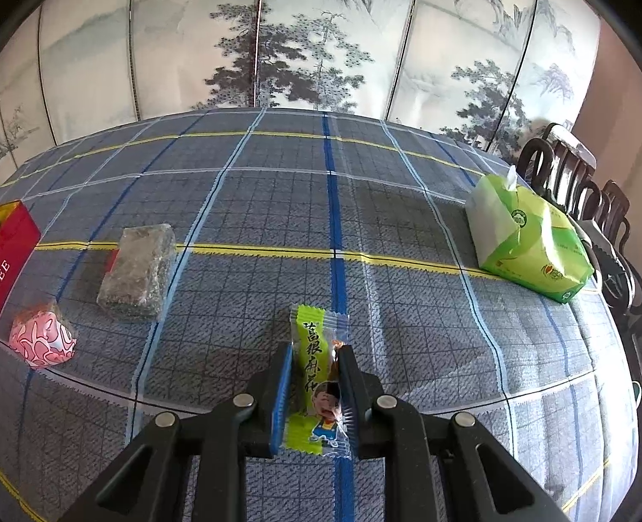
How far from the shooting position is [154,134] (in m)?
0.31

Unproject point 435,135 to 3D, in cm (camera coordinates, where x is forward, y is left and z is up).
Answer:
(44.2, -22.9, 25.7)

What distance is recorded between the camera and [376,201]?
229 millimetres

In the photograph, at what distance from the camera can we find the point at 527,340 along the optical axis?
0.481ft

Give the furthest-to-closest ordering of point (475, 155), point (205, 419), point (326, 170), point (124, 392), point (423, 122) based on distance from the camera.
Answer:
point (423, 122), point (475, 155), point (326, 170), point (124, 392), point (205, 419)

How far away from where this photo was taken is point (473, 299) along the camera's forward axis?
16.8 cm

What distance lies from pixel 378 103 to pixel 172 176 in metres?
0.87

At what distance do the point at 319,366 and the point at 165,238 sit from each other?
11.6 cm

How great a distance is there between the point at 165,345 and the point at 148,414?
4.0cm

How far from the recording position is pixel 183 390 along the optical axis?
103 millimetres

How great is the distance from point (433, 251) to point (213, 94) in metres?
0.91

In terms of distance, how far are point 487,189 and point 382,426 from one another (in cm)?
22.1

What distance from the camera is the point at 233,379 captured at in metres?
0.11

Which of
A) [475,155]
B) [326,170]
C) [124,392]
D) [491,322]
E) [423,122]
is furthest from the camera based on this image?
[423,122]

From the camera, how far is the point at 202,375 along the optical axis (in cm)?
11.0

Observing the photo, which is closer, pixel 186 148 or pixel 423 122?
pixel 186 148

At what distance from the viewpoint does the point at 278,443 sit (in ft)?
0.20

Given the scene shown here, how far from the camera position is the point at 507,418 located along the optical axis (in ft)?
0.34

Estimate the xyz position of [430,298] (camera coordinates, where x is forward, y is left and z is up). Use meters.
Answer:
(0.162, -0.073, -0.024)

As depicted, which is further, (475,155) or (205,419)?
(475,155)

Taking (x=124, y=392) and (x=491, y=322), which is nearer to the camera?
(x=124, y=392)

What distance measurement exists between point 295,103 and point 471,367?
0.92 metres

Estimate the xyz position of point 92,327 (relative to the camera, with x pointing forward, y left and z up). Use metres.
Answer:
(0.112, 0.144, -0.038)
